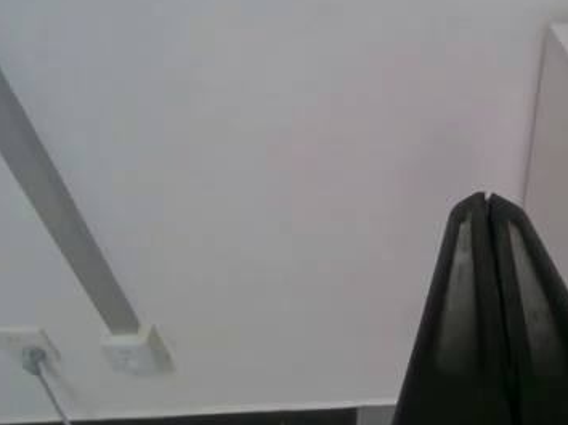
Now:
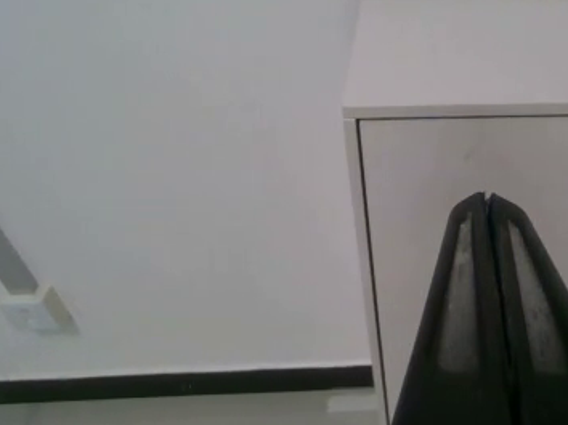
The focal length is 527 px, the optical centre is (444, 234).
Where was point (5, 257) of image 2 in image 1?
[112, 297]
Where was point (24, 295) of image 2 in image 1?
[126, 336]
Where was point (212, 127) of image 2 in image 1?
[352, 160]
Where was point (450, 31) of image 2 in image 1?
out of view
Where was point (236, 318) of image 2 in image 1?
[343, 355]
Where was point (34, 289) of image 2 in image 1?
[136, 329]
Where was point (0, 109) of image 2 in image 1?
[127, 145]
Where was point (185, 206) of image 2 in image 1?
[309, 242]
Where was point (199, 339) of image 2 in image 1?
[301, 376]
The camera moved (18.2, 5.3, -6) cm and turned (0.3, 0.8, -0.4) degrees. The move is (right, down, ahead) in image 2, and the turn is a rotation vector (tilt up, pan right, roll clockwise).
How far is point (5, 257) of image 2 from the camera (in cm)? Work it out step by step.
Match in image 1: (112, 297)
Lens distortion: small
With the camera's turn undone = (112, 297) rotated by (-0.3, -0.8, 0.4) degrees = (101, 298)
Parallax in x = 101 - 5 = 96 px
Pixels from centre = 101 - 444 = -343 px
Depth = (focal length * move right - pixels from centre * move ahead) / parallax = (527 * 18.2 - (-343) * (-6)) / 96 = (9591.4 - 2058) / 96 = 7533.4 / 96 = 78.5 cm
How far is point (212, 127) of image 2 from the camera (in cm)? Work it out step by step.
Match in image 1: (352, 160)
Lens distortion: small
With the camera's turn undone = (352, 160) rotated by (-0.3, -0.8, 0.4) degrees = (345, 162)
Parallax in x = 345 - 212 = 133 px
Pixels from centre = 345 - 444 = -99 px
Depth = (focal length * move right - pixels from centre * move ahead) / parallax = (527 * 18.2 - (-99) * (-6)) / 133 = (9591.4 - 594) / 133 = 8997.4 / 133 = 67.6 cm
